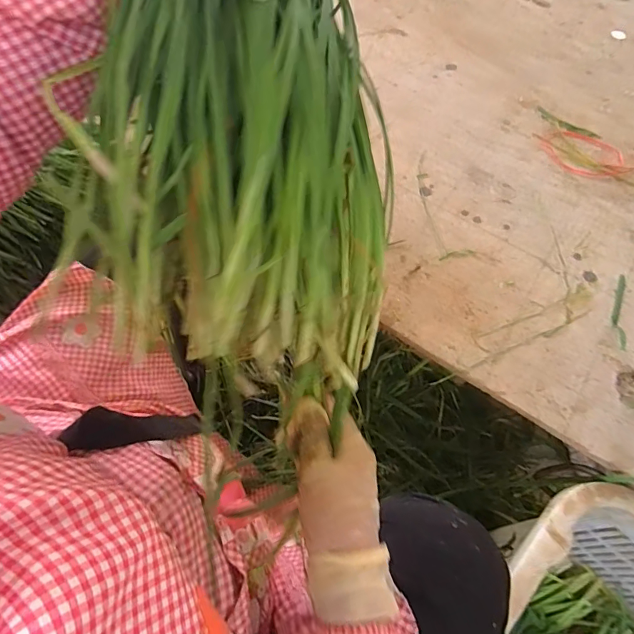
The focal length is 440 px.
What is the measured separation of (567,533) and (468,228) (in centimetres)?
36.8

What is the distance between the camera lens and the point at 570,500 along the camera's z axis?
0.459 meters

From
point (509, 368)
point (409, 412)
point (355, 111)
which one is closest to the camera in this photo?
point (355, 111)

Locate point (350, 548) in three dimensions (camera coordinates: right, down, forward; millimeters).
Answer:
(21, 142, 277)

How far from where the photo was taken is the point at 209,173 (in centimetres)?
21.5

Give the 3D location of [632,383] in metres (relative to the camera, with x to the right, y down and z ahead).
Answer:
(0.348, 0.072, 0.498)

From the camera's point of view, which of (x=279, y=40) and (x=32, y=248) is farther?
(x=32, y=248)

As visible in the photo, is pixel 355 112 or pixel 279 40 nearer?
pixel 279 40

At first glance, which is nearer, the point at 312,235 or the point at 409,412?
the point at 312,235

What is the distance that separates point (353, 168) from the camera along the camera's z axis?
0.251 m

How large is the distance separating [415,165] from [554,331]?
304 millimetres

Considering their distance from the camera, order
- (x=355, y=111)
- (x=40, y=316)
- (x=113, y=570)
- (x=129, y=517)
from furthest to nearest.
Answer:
1. (x=40, y=316)
2. (x=355, y=111)
3. (x=129, y=517)
4. (x=113, y=570)

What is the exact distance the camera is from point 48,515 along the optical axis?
0.178 m

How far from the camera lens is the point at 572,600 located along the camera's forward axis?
1.883 feet

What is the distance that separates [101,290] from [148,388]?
115mm

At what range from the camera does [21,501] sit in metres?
0.170

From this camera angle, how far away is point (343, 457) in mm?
304

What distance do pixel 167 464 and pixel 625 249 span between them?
0.623 m

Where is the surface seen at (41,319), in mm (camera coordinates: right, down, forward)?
(-275, 2, 428)

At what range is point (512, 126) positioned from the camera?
2.303 ft

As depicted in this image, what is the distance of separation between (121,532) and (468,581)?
0.945 ft

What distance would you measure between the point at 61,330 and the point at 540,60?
35.80 inches

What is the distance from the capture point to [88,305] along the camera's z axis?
1.427ft
